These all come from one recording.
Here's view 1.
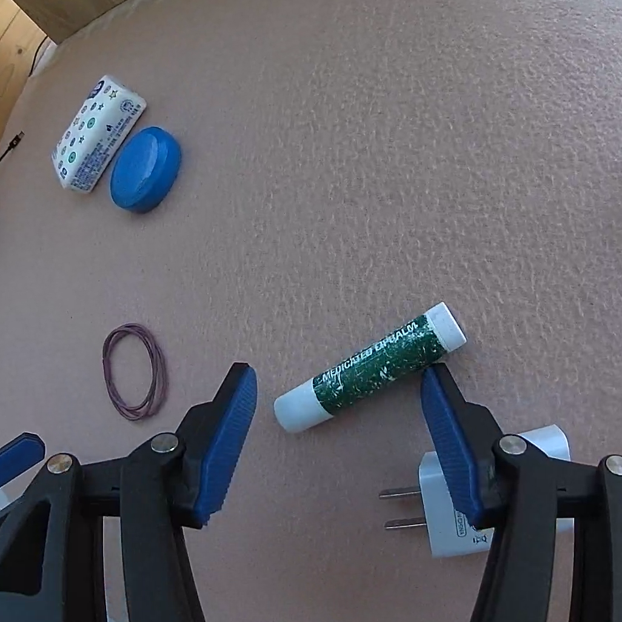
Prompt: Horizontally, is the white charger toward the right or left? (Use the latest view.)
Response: right

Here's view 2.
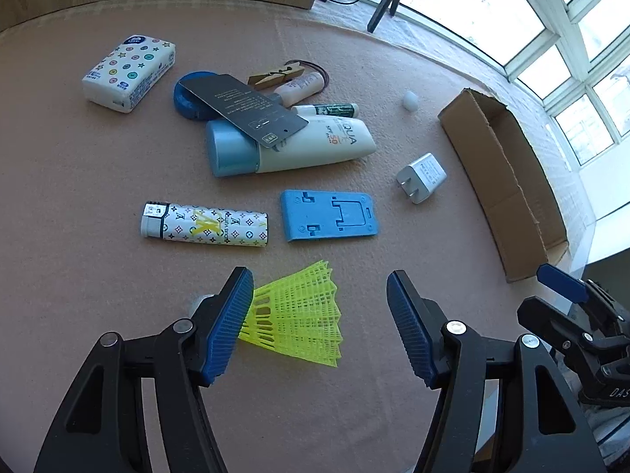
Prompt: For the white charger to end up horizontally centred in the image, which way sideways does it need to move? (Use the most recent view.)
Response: left

